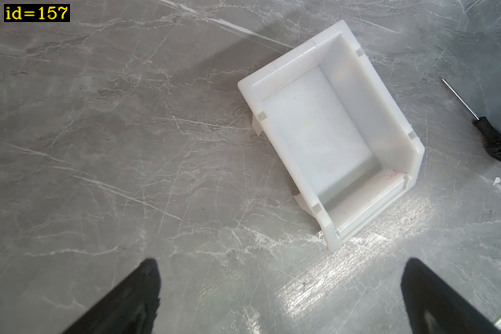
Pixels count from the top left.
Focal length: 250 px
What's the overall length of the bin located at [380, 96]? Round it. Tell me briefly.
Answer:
Around 18 cm long.
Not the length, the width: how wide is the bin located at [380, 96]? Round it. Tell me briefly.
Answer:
12 cm or so.
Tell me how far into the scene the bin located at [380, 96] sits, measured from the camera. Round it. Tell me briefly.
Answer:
It's about 24 cm away.
